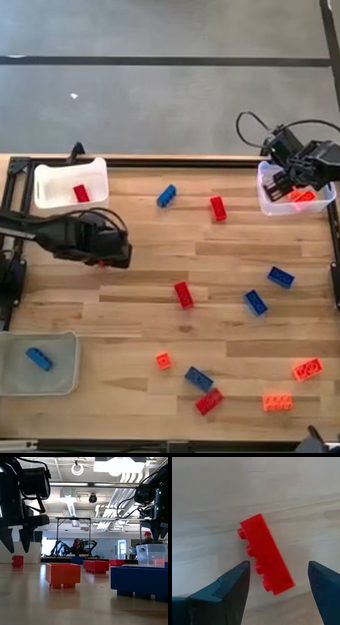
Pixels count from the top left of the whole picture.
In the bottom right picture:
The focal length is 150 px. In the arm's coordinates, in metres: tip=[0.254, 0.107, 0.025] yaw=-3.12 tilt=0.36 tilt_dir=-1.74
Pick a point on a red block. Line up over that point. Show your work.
Red block: pixel (266, 554)
Going straight down, the gripper lands at: (278, 565)
Offset right in the image ≈ -0.011 m
Offset up in the image ≈ 0.009 m
Image right, in the arm's axes = (cos(yaw), sin(yaw)) = (cos(-3.12), sin(-3.12)) = (-1.000, -0.022)
Image up, in the arm's axes = (-sin(yaw), cos(yaw)) = (0.022, -1.000)
Move = offset right × image right + offset up × image up = -0.011 × (-1.000, -0.022) + 0.009 × (0.022, -1.000) = (0.011, -0.009) m
Goal = tip + move = (0.254, 0.107) + (0.011, -0.009) = (0.265, 0.098) m
Length of the move = √(0.011² + (-0.009)²) = 0.014 m
Lined up already (within 0.02 m)? 0.014 < 0.02, so yes
